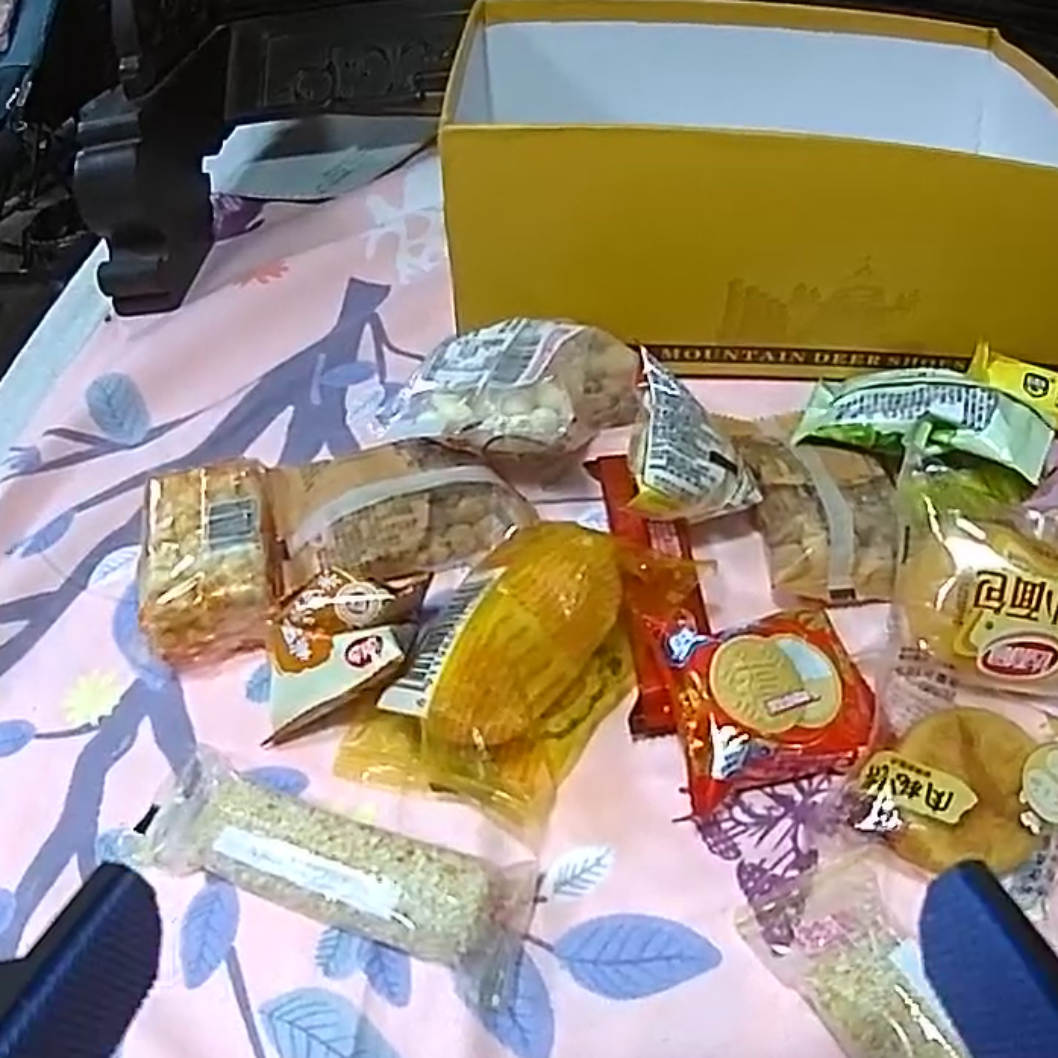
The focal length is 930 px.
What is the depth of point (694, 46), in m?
0.476
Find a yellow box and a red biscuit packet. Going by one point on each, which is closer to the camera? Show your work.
Yellow box: at (752, 188), depth ≈ 32.8 cm
Red biscuit packet: at (769, 701), depth ≈ 26.3 cm
Compare the depths: 26.3 < 32.8
Answer: red biscuit packet
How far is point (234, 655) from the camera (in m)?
0.319
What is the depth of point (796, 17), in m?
0.455
